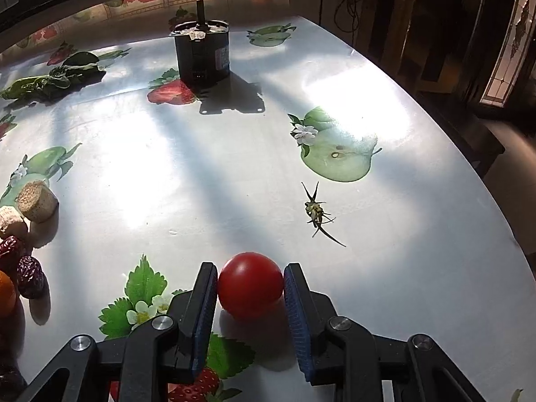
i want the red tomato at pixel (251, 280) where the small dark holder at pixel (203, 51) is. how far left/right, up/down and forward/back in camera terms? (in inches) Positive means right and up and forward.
(-1.8, +7.1, +5.0)
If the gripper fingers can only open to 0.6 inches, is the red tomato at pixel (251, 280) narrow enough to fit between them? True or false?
false
